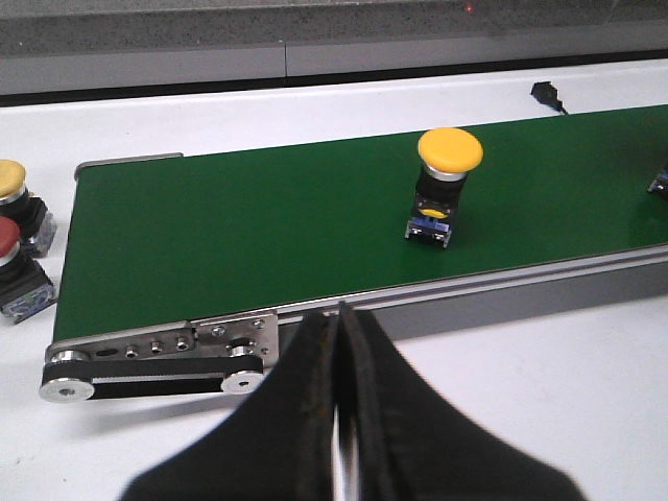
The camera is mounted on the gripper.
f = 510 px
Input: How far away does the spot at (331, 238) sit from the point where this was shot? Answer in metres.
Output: 0.352
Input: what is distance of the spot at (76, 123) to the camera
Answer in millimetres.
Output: 523
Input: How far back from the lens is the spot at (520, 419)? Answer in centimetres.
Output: 34.5
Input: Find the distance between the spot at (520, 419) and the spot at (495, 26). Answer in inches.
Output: 16.5
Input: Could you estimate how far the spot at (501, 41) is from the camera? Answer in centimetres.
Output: 59.8
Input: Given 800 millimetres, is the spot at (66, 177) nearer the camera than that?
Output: Yes.
